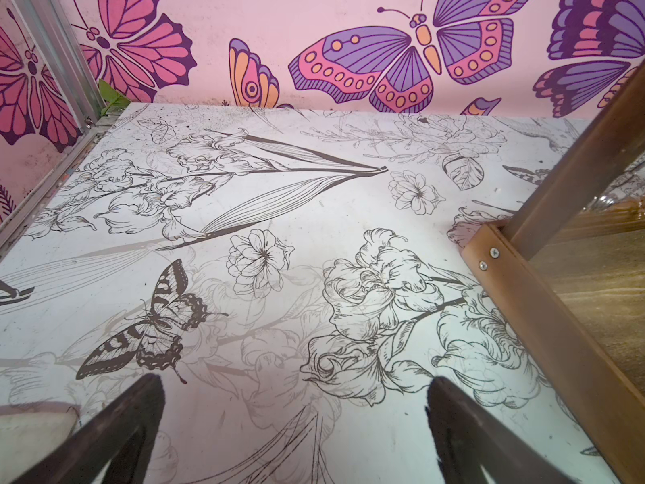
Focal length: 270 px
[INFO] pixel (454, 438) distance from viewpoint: 9.0 centimetres
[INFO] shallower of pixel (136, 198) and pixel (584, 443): Pixel (584, 443)
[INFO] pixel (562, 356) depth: 18.0 centimetres
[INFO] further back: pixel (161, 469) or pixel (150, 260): Pixel (150, 260)
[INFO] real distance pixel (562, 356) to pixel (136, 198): 34.8 centimetres
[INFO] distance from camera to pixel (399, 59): 38.6 centimetres
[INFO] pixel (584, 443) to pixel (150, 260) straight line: 30.1 centimetres
